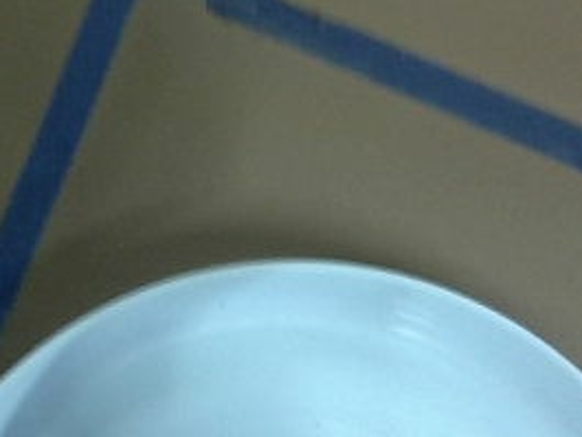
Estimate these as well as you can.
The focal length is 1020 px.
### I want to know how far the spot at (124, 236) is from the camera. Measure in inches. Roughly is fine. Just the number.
9

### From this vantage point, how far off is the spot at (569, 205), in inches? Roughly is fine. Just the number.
10

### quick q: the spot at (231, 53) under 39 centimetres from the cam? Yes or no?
Yes

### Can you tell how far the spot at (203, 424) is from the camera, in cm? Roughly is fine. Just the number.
23

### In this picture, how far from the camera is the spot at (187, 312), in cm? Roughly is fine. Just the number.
23

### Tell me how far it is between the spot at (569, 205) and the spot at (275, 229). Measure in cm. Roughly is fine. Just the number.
7

